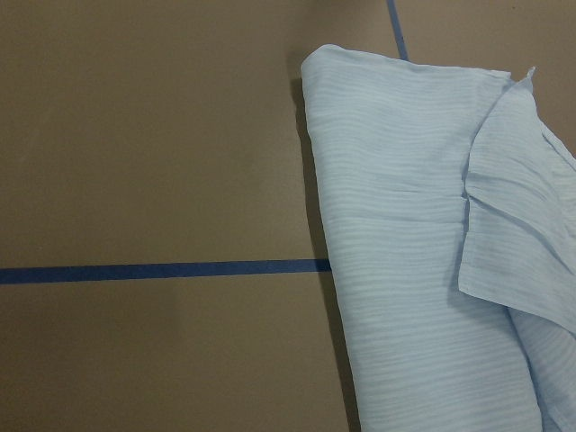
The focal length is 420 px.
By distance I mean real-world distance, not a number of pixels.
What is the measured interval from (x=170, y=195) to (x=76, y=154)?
7.0 centimetres

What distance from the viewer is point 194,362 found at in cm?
26.9

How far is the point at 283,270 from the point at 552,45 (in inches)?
18.24

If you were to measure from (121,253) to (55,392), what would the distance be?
0.09 meters

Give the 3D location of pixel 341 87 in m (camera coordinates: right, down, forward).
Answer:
(0.047, -0.116, 0.370)

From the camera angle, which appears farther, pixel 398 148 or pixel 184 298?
pixel 398 148

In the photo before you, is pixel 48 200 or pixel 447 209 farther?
pixel 447 209

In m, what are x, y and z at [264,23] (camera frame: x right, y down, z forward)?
(-0.023, -0.181, 0.389)

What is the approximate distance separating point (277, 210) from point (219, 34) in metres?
0.17

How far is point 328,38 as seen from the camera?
0.41 meters

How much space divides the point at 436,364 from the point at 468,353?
0.103ft

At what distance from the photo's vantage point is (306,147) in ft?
1.17

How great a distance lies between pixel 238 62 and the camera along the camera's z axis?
365 mm

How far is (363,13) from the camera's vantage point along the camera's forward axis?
1.422 ft

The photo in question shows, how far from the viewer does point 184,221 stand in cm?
30.0

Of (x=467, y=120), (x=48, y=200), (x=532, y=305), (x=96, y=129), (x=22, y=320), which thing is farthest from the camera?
(x=467, y=120)

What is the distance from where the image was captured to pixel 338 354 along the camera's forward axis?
300mm

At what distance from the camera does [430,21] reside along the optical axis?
46.1 centimetres

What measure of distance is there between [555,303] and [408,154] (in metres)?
0.17

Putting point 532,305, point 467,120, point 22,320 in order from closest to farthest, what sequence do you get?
point 22,320 → point 532,305 → point 467,120

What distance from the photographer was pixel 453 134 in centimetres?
39.8

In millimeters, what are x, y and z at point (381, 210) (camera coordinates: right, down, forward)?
(76, -7, 343)

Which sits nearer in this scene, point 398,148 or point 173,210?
point 173,210
